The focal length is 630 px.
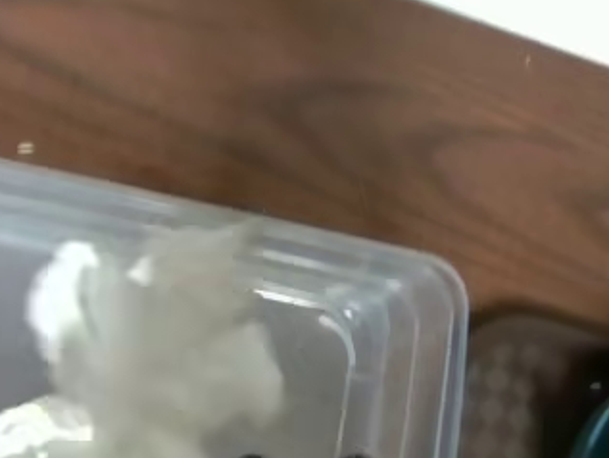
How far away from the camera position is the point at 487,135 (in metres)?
0.39

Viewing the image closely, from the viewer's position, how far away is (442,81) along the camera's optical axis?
39.3cm

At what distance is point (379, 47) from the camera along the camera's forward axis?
392 mm

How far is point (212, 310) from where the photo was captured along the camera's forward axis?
0.32 meters

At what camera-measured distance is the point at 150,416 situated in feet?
0.99

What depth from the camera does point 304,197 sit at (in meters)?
0.36

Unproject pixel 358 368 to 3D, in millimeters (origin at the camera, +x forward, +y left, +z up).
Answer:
(332, -29, -75)

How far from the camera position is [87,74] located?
353 mm

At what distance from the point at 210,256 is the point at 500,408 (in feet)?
0.59

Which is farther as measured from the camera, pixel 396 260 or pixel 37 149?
pixel 37 149

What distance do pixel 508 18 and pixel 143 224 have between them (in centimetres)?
25.9

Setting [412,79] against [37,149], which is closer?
[37,149]

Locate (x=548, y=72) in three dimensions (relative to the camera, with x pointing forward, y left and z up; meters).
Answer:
(0.409, -0.157, 0.101)

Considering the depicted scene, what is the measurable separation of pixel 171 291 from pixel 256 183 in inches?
3.12

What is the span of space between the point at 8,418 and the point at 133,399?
0.06 m

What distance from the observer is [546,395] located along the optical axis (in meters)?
0.35

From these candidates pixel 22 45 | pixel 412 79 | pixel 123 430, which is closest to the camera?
pixel 123 430

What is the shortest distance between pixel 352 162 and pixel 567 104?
5.96 inches

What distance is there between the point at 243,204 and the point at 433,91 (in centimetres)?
14.0

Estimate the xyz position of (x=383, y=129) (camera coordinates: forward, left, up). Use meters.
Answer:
(0.377, -0.047, 0.058)

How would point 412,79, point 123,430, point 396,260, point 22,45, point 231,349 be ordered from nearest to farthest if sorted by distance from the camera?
point 396,260, point 123,430, point 231,349, point 22,45, point 412,79

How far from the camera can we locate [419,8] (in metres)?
0.40
